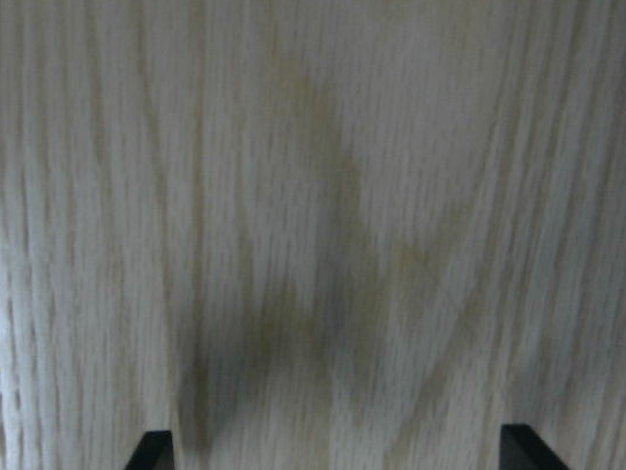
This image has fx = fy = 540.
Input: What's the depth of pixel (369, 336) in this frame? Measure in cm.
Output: 16.8 cm
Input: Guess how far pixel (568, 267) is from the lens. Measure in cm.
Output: 17.0 cm
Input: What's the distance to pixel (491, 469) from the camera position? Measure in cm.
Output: 17.7 cm
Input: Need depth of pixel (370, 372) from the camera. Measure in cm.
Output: 17.0 cm
